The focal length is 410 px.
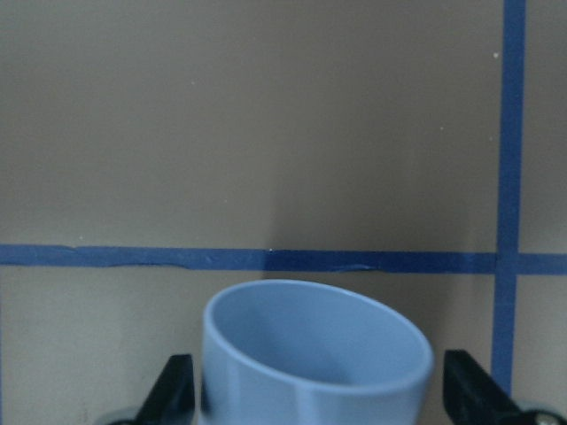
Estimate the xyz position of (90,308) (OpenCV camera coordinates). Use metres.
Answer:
(-0.091, 0.045, 0.194)

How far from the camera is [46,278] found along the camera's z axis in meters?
0.19

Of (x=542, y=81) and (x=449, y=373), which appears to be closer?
(x=449, y=373)

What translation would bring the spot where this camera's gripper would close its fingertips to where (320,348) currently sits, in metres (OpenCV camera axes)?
(0.003, -0.002, 0.012)

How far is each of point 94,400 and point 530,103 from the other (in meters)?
0.25

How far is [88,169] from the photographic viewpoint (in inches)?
7.47

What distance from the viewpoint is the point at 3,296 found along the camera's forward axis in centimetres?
19.4

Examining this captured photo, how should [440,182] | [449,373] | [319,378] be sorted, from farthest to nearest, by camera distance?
[440,182] → [319,378] → [449,373]

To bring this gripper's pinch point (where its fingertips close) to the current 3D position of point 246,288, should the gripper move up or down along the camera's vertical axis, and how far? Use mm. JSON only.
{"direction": "up", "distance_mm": 26}

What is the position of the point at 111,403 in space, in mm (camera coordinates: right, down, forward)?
(-83, 91, 196)

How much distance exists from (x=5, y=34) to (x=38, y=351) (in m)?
0.15

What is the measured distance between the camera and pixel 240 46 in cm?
18.6

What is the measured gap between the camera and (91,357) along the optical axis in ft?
0.64

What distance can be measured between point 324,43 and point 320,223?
0.267 feet

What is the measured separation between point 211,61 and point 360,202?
93mm

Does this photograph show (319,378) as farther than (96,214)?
No

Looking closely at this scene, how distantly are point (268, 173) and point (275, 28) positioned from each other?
6.5cm

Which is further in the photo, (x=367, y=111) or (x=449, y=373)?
(x=367, y=111)

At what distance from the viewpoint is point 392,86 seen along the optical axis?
18.7 cm

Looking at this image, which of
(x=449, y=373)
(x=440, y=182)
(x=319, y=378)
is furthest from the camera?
(x=440, y=182)

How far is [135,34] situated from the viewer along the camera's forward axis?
0.610ft

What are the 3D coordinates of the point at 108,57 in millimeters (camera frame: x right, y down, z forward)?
(-80, -71, 186)

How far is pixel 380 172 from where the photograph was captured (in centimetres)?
18.9

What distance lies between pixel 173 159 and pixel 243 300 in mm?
72

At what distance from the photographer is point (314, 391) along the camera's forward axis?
118mm

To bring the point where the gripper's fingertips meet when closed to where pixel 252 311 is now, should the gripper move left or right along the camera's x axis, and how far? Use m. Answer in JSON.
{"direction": "left", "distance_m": 0.026}

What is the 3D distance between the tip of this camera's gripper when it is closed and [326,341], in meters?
0.01
